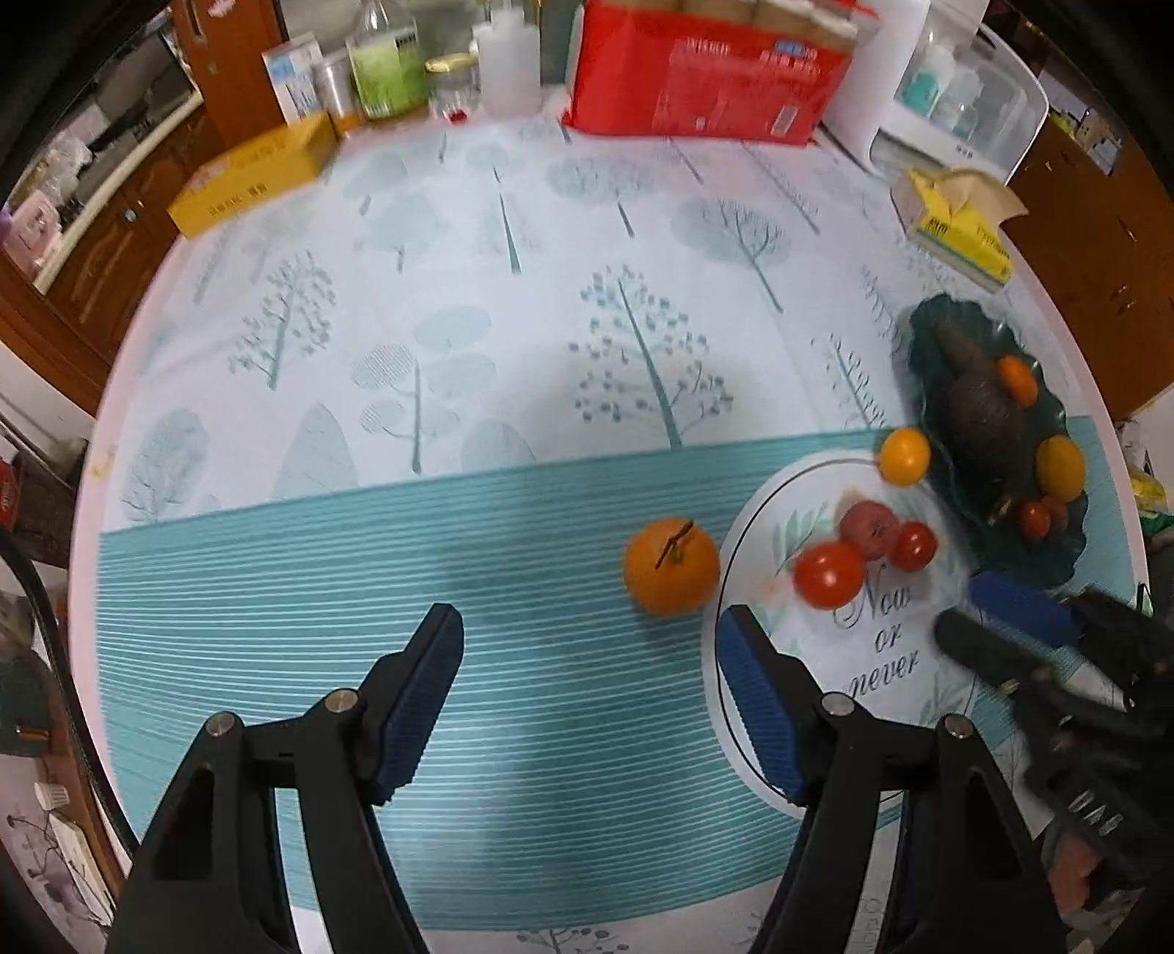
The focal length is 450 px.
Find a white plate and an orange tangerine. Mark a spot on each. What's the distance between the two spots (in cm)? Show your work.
White plate: at (880, 704), depth ≈ 17.9 cm
Orange tangerine: at (672, 565), depth ≈ 16.6 cm
Offset across the image ≈ 14.6 cm
Depth offset = 17.9 − 16.6 = 1.3 cm
Straight-line distance = √(offset across the image² + depth offset²) = √(14.6² + 1.3²) = 14.7 cm
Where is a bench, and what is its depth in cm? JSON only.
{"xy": [513, 734], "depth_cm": 17.3}
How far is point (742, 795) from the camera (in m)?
0.166
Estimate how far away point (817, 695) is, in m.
0.076
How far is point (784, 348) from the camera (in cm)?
24.4
